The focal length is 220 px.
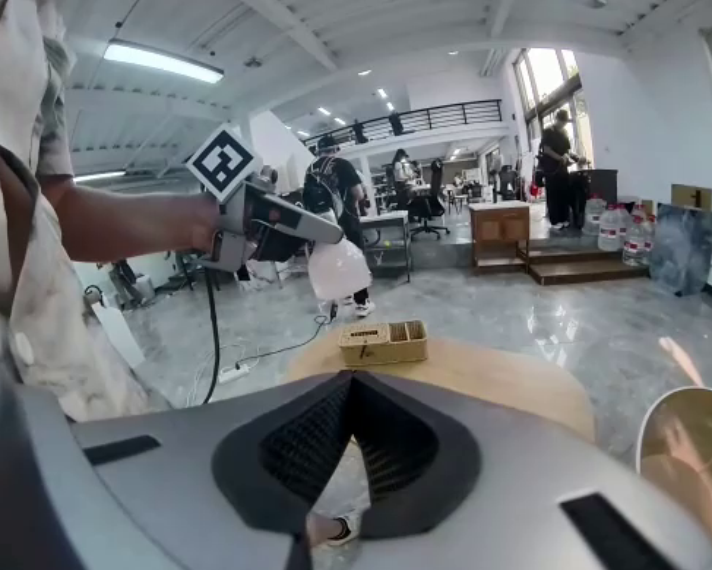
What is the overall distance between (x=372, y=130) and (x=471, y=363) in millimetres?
8620

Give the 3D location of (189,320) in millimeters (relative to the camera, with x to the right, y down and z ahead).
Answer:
(-2244, 525, 2574)

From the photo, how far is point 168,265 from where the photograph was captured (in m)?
4.56

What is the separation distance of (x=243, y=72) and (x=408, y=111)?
6628 millimetres

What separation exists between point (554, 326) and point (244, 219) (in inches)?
78.30

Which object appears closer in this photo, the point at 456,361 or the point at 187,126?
the point at 456,361

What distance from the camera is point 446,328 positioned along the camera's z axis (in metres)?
1.67

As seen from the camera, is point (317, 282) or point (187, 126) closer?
point (317, 282)

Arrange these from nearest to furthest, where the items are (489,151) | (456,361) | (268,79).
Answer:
(456,361)
(268,79)
(489,151)

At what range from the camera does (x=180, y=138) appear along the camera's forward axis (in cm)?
299.6

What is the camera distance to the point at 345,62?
1960mm

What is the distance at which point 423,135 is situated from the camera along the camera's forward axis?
657.1 cm

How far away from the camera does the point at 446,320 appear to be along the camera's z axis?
1.76 m

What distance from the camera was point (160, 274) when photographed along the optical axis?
172.27 inches

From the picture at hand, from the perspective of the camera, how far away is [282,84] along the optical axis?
90.33 inches

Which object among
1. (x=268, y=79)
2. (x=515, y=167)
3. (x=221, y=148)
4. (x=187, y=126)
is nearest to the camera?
(x=221, y=148)

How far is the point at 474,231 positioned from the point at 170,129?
5.04 meters

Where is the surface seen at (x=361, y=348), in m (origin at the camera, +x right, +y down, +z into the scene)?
(0.021, 0.226, 0.773)

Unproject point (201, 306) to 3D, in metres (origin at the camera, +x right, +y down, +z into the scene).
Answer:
(-2.388, 0.367, 3.013)

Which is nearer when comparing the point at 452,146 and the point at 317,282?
the point at 317,282

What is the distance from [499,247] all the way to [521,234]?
0.47 meters

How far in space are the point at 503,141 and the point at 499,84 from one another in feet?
7.03

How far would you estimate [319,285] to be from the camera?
0.28 meters
